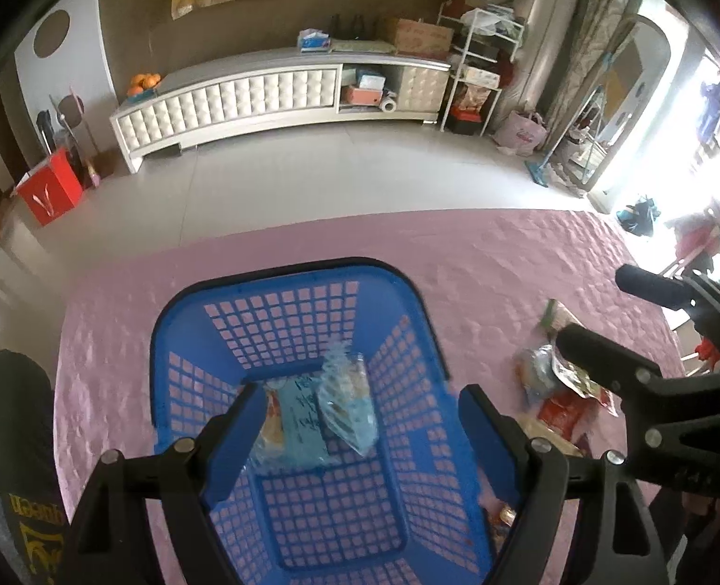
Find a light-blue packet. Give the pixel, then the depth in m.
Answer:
[305,416], 0.220 m

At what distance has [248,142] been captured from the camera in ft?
3.933

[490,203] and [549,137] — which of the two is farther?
[549,137]

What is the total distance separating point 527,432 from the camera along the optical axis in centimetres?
24.6

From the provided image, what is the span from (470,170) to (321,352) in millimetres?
1324

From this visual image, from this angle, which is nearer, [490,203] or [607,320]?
[607,320]

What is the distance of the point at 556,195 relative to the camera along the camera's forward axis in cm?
129.2

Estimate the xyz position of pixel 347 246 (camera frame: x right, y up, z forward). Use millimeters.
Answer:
(-16, 58, 356)

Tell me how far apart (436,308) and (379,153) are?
1.127m

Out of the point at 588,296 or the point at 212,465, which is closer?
the point at 212,465

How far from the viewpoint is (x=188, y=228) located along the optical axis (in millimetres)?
919

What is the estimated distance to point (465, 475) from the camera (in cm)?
12.9

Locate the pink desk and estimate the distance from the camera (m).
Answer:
(498, 255), 0.380 m

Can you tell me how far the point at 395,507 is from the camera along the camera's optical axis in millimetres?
210

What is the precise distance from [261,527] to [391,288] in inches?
9.44

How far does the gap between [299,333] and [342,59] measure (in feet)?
4.344

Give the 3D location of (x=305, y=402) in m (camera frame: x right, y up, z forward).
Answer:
(-0.046, -0.091, 0.226)

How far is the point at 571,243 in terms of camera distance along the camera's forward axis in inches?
16.73

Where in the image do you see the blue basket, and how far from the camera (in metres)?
[406, 293], 0.185 metres

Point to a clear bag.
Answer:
[350,402]

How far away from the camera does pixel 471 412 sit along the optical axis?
0.310 feet
